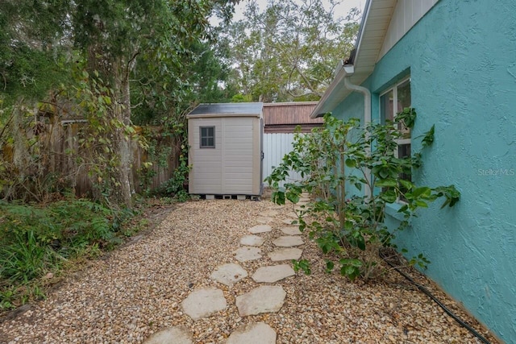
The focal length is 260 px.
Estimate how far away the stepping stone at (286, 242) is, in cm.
337.9
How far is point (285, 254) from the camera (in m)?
2.94
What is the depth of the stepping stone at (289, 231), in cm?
385.7
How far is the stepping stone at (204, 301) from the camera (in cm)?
199.8
